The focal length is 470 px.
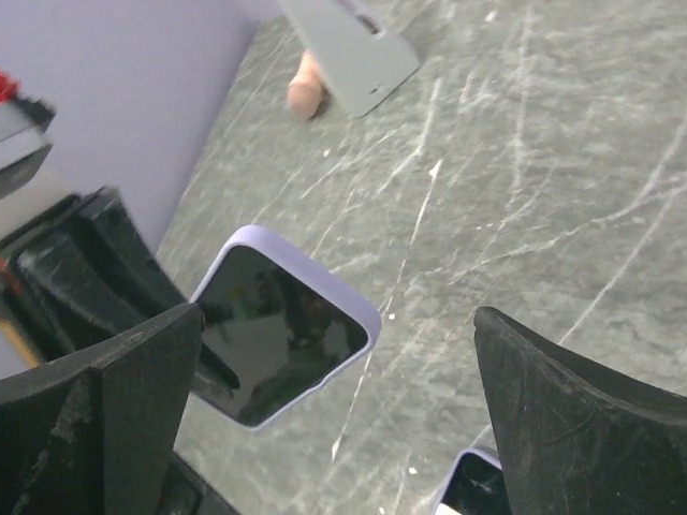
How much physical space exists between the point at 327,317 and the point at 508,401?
9.2 cm

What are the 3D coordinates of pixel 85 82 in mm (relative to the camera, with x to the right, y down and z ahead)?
(-402, -274, 728)

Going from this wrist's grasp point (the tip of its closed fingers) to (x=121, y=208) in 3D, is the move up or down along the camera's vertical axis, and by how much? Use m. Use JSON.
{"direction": "up", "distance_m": 0.044}

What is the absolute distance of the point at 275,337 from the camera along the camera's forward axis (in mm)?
214

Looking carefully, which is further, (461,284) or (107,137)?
(107,137)

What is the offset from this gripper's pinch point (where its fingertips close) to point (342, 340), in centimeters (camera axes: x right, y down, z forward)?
(0.2, 1.7, 4.8)

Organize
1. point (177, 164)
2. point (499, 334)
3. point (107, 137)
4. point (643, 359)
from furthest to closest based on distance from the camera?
point (177, 164) → point (107, 137) → point (643, 359) → point (499, 334)

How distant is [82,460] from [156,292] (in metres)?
0.179

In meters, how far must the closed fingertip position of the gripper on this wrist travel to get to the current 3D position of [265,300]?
0.059

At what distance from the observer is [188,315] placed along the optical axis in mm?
137

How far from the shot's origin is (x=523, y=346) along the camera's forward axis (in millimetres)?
105

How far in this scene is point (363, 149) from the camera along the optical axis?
1.896ft

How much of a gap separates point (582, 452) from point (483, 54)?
1.698 ft

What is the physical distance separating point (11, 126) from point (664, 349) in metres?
0.401

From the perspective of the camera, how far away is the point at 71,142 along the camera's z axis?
728mm

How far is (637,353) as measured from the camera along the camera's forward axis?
1.074 feet

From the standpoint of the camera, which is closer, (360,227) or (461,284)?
(461,284)

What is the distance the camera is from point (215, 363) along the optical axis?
24.5cm

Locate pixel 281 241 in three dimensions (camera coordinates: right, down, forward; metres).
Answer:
(-0.025, -0.006, 0.188)

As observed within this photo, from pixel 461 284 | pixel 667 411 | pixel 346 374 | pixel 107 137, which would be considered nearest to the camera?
pixel 667 411

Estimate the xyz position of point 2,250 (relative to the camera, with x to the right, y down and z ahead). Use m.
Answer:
(-0.156, -0.003, 0.215)

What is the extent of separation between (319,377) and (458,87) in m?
0.410

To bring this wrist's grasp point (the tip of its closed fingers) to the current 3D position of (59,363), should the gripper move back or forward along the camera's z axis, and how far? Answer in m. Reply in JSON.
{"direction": "back", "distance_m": 0.054}

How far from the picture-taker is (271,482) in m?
0.493

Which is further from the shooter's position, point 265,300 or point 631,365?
point 631,365

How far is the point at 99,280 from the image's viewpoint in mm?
234

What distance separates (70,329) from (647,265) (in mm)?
381
